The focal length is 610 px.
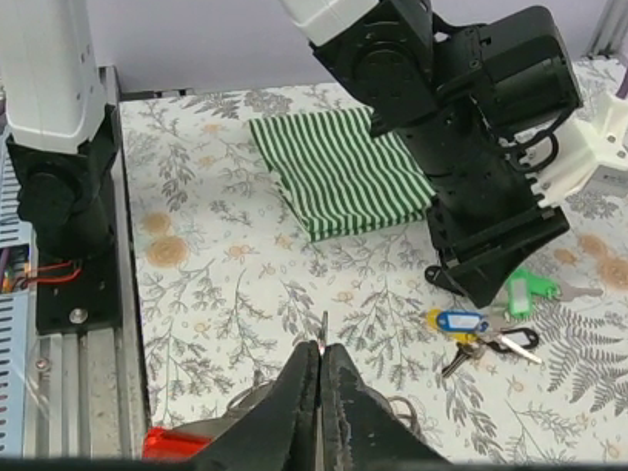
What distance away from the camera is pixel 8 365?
1.600 feet

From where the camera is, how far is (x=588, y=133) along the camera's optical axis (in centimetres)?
42.9

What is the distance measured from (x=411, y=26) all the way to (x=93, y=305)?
35.2 centimetres

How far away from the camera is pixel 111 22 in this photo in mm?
749

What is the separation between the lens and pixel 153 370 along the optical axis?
0.49 meters

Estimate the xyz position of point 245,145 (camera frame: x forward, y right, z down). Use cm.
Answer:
(69.7, -7.8, -10.1)

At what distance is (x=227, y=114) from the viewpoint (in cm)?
73.4

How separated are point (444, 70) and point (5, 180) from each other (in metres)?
0.48

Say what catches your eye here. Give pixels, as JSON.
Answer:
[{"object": "thin metal keyring", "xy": [325, 317]}]

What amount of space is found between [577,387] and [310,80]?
1.806ft

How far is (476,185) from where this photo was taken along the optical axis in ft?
1.39

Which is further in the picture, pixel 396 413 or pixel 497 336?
pixel 497 336

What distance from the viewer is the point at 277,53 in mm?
827

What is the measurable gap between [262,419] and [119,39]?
0.76 m

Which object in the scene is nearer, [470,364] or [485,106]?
[485,106]

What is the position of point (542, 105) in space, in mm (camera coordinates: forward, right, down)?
(370, 139, -79)

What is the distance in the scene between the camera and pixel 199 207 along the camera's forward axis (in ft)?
2.05

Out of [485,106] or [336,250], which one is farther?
[336,250]
